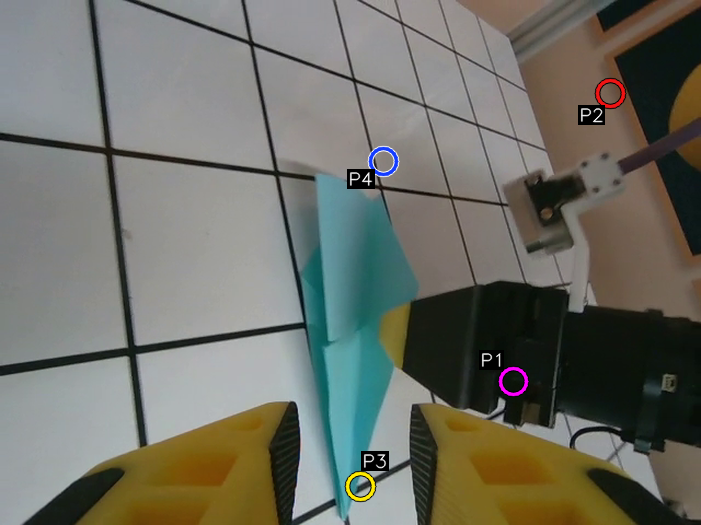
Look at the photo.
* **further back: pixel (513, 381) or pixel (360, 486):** pixel (360, 486)
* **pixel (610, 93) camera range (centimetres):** 63.6
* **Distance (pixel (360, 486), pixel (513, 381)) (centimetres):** 11.8
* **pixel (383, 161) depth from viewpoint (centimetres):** 36.3
